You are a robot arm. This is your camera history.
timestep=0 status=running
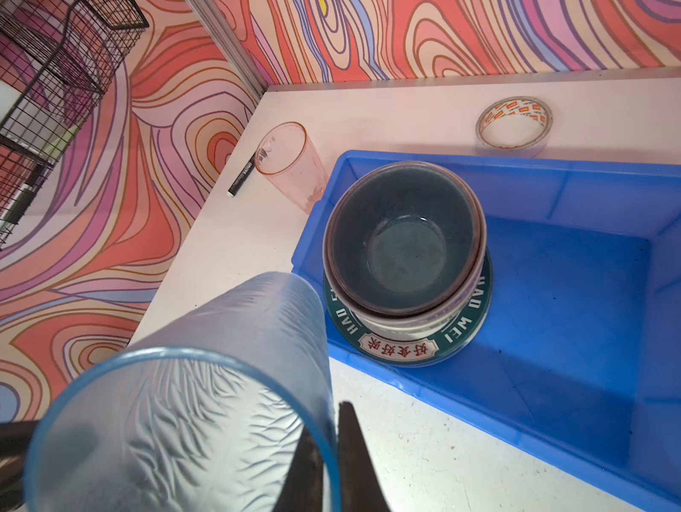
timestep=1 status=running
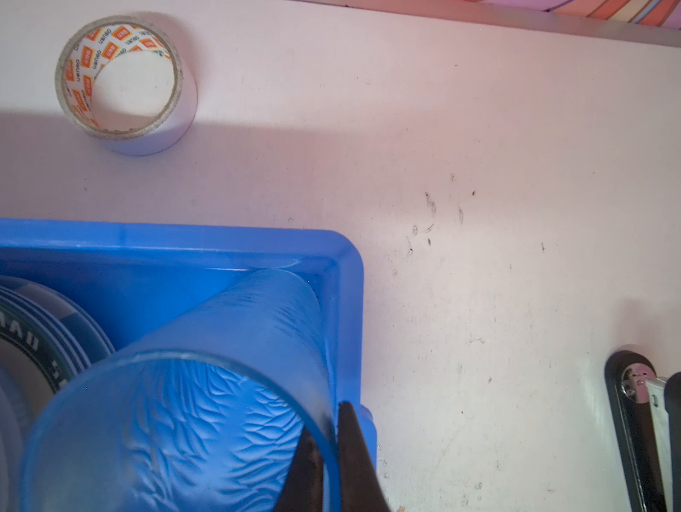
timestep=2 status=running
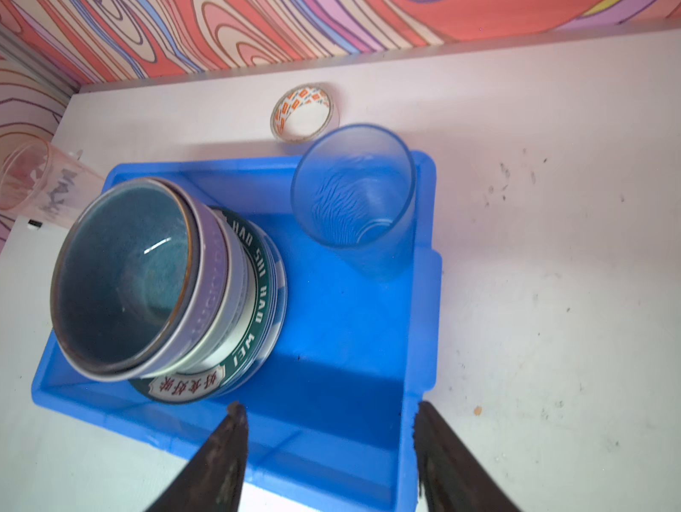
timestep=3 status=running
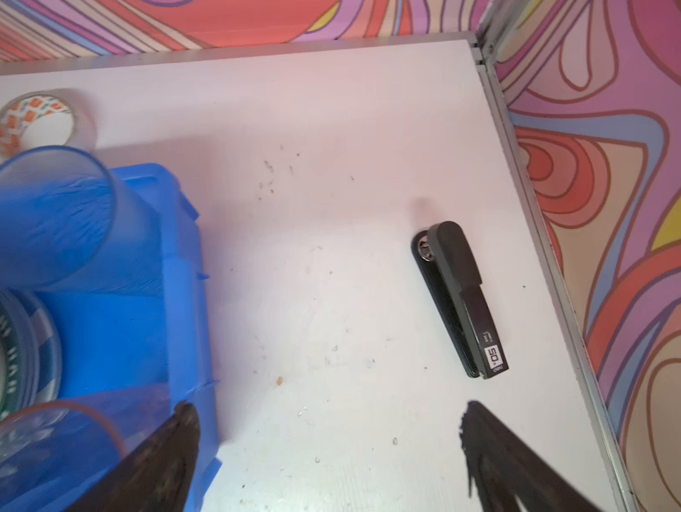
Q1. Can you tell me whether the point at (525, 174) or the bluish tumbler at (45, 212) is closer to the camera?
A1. The bluish tumbler at (45, 212).

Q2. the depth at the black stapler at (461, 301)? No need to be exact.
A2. ~28cm.

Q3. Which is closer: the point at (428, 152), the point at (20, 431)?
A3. The point at (20, 431).

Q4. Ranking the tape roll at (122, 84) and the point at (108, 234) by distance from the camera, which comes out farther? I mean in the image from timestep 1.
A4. The tape roll at (122, 84).

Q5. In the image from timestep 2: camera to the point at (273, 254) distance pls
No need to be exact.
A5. ~31cm.

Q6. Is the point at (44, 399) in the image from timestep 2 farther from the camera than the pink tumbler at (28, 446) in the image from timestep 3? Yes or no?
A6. Yes.

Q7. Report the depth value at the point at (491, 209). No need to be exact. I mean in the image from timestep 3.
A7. ~35cm.

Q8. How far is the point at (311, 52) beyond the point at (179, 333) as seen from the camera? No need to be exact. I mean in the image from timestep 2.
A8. ~24cm.

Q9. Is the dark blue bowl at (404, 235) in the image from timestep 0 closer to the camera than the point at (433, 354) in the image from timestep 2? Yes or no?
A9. No.

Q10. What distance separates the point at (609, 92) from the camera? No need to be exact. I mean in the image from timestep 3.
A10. ~31cm.

